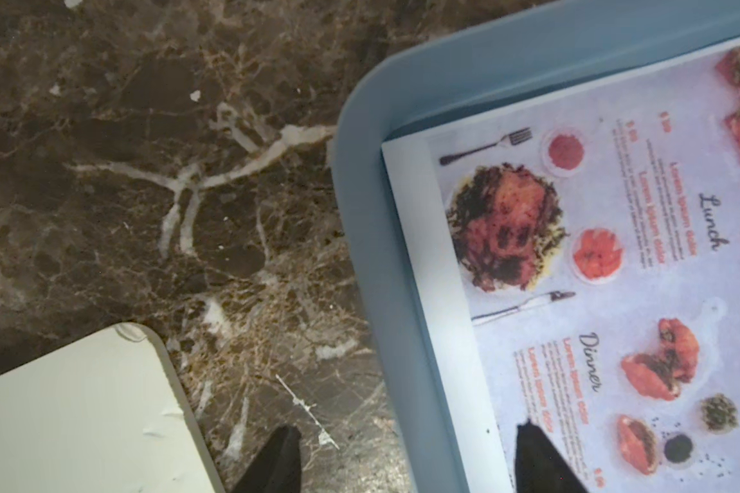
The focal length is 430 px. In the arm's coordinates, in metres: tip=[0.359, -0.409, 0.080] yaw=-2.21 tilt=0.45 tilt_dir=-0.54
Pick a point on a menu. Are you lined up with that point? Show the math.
Menu: at (716, 245)
Where the gripper would land: (409, 402)
Error right in the image ≈ 0.099 m
Error up in the image ≈ 0.038 m
Image right, in the arm's axes = (cos(yaw), sin(yaw)) = (cos(-2.21), sin(-2.21)) = (-0.597, -0.803)
Image up, in the arm's axes = (-sin(yaw), cos(yaw)) = (0.803, -0.597)
Move = error right · image right + error up · image up = 0.099 · (-0.597, -0.803) + 0.038 · (0.803, -0.597) = (-0.029, -0.102) m
Target = tip + move = (0.359, -0.409) + (-0.029, -0.102) = (0.330, -0.511) m
Distance to move = √((-0.029)² + (-0.102)²) = 0.106 m
Lined up (within 0.02 m)? 0.106 ≥ 0.02, so no
